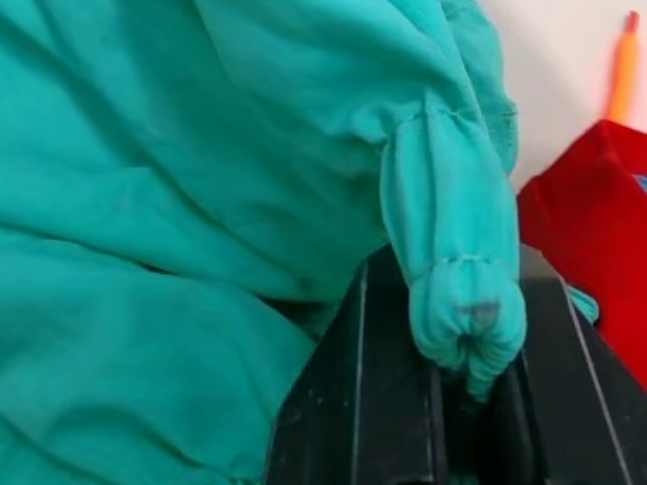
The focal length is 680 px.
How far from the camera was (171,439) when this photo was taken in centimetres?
10.3

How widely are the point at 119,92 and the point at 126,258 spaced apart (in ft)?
0.100

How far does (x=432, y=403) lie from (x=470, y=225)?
19 millimetres

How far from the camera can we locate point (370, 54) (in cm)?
8.3

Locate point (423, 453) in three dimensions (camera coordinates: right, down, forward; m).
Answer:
(0.008, 0.017, 0.057)

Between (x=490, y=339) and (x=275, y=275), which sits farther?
(x=275, y=275)

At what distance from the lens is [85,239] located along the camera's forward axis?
12.5 cm

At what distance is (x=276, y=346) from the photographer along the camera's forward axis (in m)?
0.112

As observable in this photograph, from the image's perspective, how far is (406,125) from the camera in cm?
7.7

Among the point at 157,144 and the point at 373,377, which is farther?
the point at 157,144

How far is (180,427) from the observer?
10.4 cm

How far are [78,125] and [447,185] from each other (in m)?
0.089

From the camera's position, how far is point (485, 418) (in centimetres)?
6.6

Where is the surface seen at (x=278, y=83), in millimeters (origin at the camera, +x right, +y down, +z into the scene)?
(-6, -21, 91)

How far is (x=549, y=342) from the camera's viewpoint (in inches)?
2.53

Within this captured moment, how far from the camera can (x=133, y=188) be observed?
129 millimetres

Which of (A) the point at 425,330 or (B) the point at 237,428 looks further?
(B) the point at 237,428

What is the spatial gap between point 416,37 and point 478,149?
1.7 centimetres

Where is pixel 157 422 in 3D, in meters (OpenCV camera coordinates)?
(-0.024, 0.026, 0.104)
